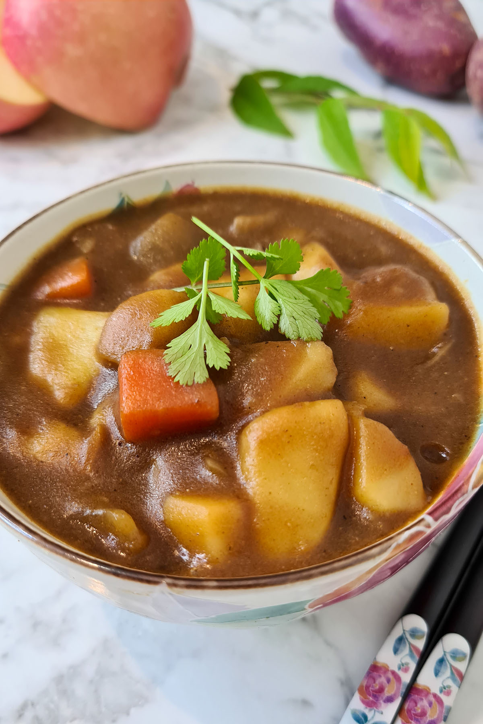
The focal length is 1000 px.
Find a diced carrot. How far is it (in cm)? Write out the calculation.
Location: (161, 398)
Edge pixels: (118, 379), (213, 421)
Apparent span = sqrt((213 - 118)^2 + (421 - 379)^2) = 104 px
Physical span: about 2.9 cm
Depth = focal length * physical span / apparent span = 1000 * 2.9 / 104 = 27.9 cm
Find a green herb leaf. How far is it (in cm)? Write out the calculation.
Location: (267, 306)
Edge pixels: (154, 325), (338, 273)
Apparent span = sqrt((338 - 154)^2 + (325 - 273)^2) = 191 px
Physical span: about 5.6 cm
Depth = focal length * physical span / apparent span = 1000 * 5.6 / 191 = 29.3 cm
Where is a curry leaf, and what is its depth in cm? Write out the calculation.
Location: (404, 144)
Edge pixels: (391, 108), (424, 192)
Apparent span = sqrt((424 - 391)^2 + (192 - 108)^2) = 90 px
Physical span: about 4.1 cm
Depth = focal length * physical span / apparent span = 1000 * 4.1 / 90 = 45.6 cm
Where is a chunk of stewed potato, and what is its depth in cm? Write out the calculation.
Location: (294, 472)
Edge pixels: (279, 556), (306, 402)
Apparent span = sqrt((306 - 279)^2 + (556 - 402)^2) = 156 px
Physical span: about 4.2 cm
Depth = focal length * physical span / apparent span = 1000 * 4.2 / 156 = 26.9 cm
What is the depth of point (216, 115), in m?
0.515
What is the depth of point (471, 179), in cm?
46.3
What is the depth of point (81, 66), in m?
0.452
